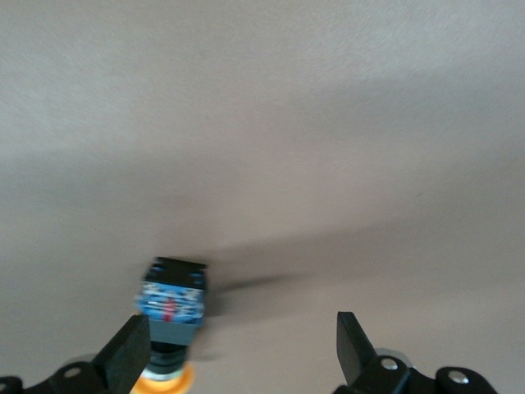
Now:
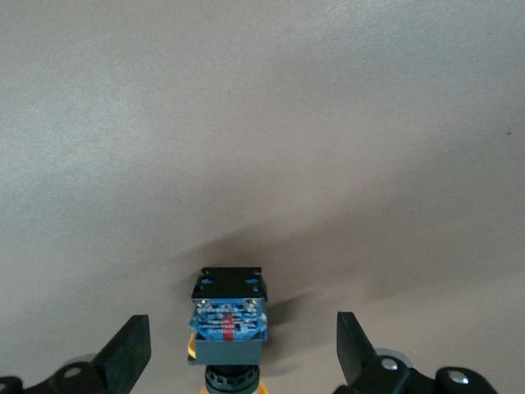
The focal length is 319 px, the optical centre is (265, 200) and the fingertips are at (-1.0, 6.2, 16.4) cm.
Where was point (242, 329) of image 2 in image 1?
[181, 313]
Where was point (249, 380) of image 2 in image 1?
[178, 358]
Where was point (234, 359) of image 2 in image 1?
[168, 338]
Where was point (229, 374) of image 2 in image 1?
[161, 350]
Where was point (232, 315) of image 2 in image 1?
[174, 300]
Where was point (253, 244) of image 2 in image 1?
[209, 244]
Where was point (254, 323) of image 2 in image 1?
[193, 310]
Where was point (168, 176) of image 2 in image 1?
[144, 174]
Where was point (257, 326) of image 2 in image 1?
[195, 313]
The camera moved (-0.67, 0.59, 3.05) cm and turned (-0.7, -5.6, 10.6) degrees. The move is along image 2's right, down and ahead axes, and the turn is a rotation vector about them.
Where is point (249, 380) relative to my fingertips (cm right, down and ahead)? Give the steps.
Match in image 1: (178, 358)
Lens distortion: small
Corrected for the turn = (178, 358) rotated by (0.7, 5.6, -10.6) degrees = (240, 361)
Shift in y = 361 - 380 = -19 px
Pixels from centre = 361 - 200 = 161 px
Depth = (focal length * move down - pixels from centre * move ahead) / shift = (319 * 0.59 - 161 * 3.05) / (-19) = (188.21 - 491.05) / (-19) = -302.84 / (-19) = 15.9 cm
Right of the camera = (x - centre x) * depth / focal length = (249 - 265) * 15.9 / 319 = -0.8 cm
Down from the camera = (y - centre y) * depth / focal length = (380 - 200) * 15.9 / 319 = 9.0 cm
From the fingertips = (right, down, depth) - fingertips = (-0.8, 9.0, 15.9) - (-1.0, 6.2, 16.4) = (0.2, 2.8, -0.5) cm
Would the fingertips close on that exact spot? no
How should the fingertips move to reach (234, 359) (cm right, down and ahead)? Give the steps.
Match in image 1: (168, 338)
Lens distortion: small
Corrected for the turn = (168, 338) rotated by (0.7, 5.6, -10.6) degrees = (227, 343)
Shift in y = 343 - 359 = -16 px
Pixels from centre = 343 - 200 = 143 px
Depth = (focal length * move down - pixels from centre * move ahead) / shift = (319 * 0.59 - 143 * 3.05) / (-16) = (188.21 - 436.15) / (-16) = -247.94 / (-16) = 15.5 cm
Right of the camera = (x - centre x) * depth / focal length = (234 - 265) * 15.5 / 319 = -1.5 cm
Down from the camera = (y - centre y) * depth / focal length = (359 - 200) * 15.5 / 319 = 7.7 cm
From the fingertips = (right, down, depth) - fingertips = (-1.5, 7.7, 15.5) - (-1.0, 6.2, 16.4) = (-0.5, 1.5, -0.9) cm
Would the fingertips close on that exact spot? maybe
